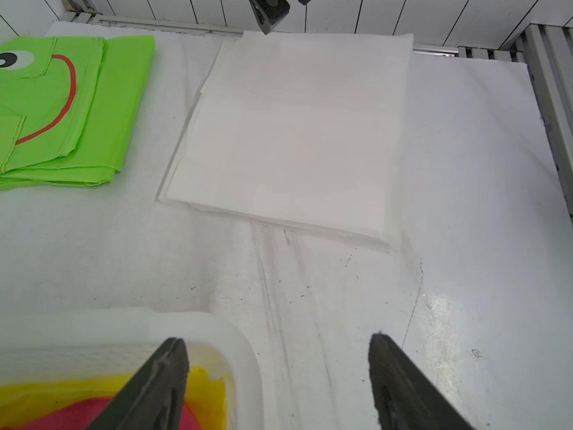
fingers to the green frog raincoat at <55, 114> how far
A: 23 cm
B: 37 cm
Answer: B
left shift needed to align gripper with the basket at <55, 329>?
A: Yes
B: No
Answer: A
How deep is the basket at <55, 329> relative to the fingertips, in the gripper's pointing direction?
A: 9 cm
B: 4 cm
Answer: B
